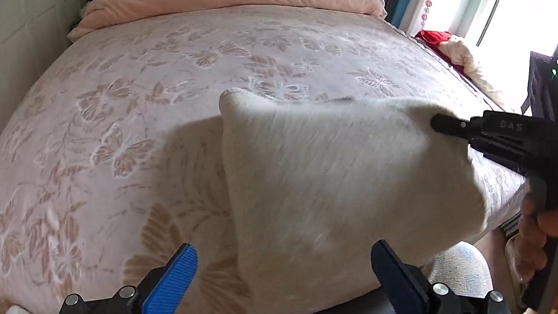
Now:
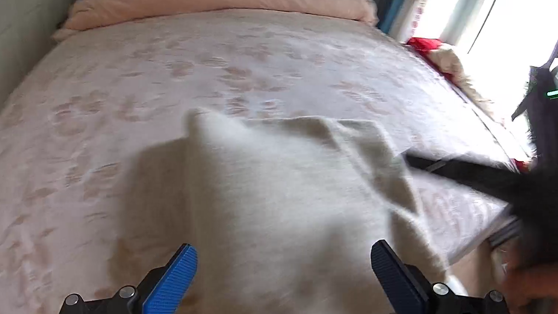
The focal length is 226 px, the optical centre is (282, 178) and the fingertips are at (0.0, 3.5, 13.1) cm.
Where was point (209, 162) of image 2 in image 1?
[246, 135]
